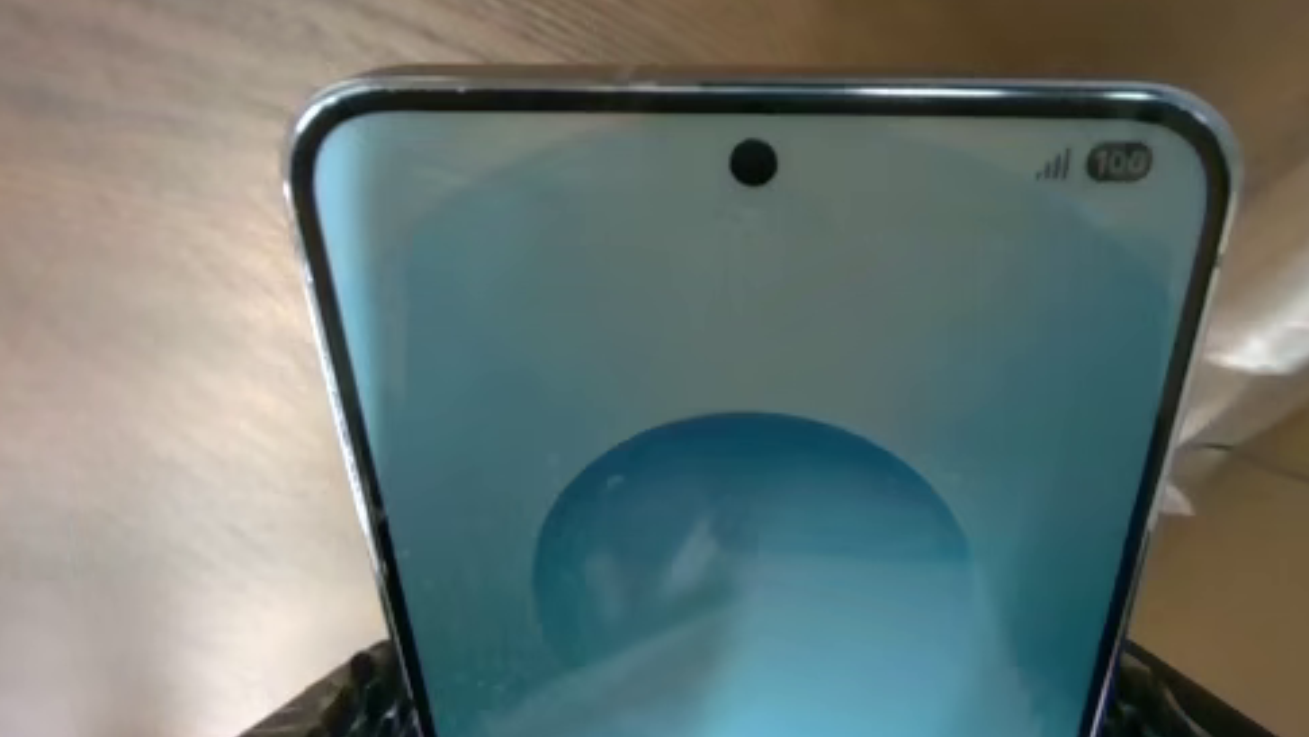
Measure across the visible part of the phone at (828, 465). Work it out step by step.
Real size ≈ 6.9 cm
Endpoints: (349, 465), (1161, 465)
Apparent size = 1161 − 349 = 812 px
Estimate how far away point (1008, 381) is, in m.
0.069
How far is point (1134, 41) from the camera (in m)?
0.222
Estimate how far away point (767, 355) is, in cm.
6.8
